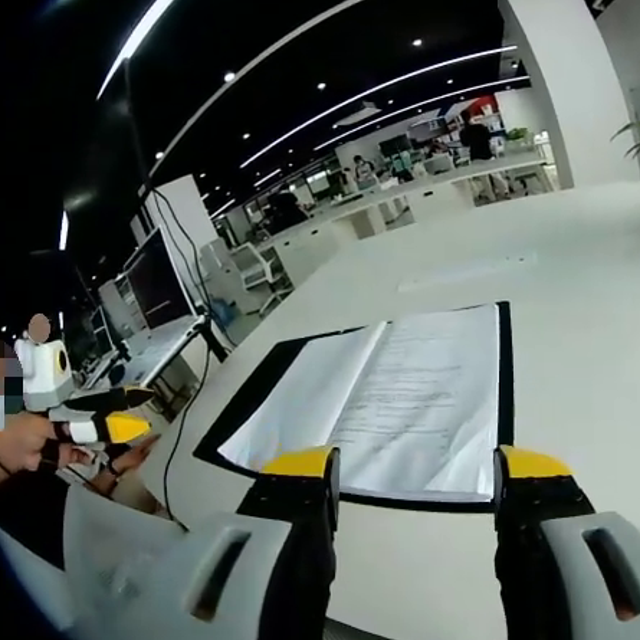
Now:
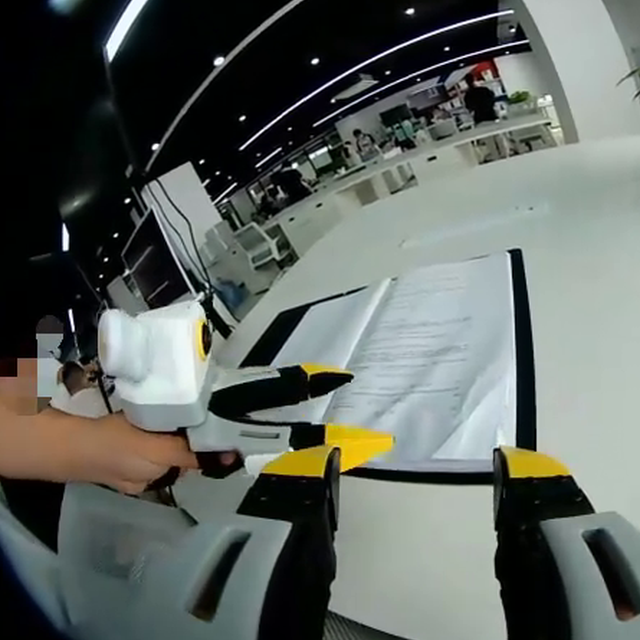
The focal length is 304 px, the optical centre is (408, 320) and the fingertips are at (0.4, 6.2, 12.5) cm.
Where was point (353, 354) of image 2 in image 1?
[351, 393]
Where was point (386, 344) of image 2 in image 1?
[382, 386]
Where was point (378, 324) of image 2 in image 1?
[375, 367]
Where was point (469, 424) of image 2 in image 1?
[456, 462]
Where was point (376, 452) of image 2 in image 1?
[373, 482]
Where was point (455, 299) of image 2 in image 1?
[447, 348]
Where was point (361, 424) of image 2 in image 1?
[361, 458]
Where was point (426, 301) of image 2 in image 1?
[420, 348]
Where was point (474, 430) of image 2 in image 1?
[460, 467]
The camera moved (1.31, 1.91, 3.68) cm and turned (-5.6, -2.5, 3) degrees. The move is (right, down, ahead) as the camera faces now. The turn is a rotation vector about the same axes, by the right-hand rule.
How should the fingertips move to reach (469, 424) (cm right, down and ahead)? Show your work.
Same point in image 1: (456, 462)
Lens distortion: too large to triangulate
Estimated depth ≈ 21.0 cm
Right of the camera ≈ 4.4 cm
Down from the camera ≈ 7.7 cm
Offset = (right, down, depth) - fingertips = (4.4, 7.7, 21.0) - (0.4, 6.2, 12.5) = (4.0, 1.5, 8.5) cm
Would the fingertips close on that exact spot? no
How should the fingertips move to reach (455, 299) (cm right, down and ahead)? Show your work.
Same point in image 1: (447, 348)
Lens distortion: small
With the camera's turn undone = (447, 348) rotated by (5.6, 2.5, -3) degrees = (461, 316)
Disparity in y = 316 - 299 = 17 px
Pixels from centre = 316 - 320 = -4 px
Depth = (focal length * move down - pixels from centre * move ahead) / disparity = (304 * 1.91 - (-4) * 3.68) / 17 = (580.64 - (-14.72)) / 17 = 595.36 / 17 = 35.0 cm
Right of the camera = (x - centre x) * depth / focal length = (455 - 408) * 35.0 / 304 = 5.4 cm
Down from the camera = (y - centre y) * depth / focal length = (299 - 320) * 35.0 / 304 = -2.4 cm
Offset = (right, down, depth) - fingertips = (5.4, -2.4, 35.0) - (0.4, 6.2, 12.5) = (5.0, -8.6, 22.5) cm
Would the fingertips close on that exact spot? no
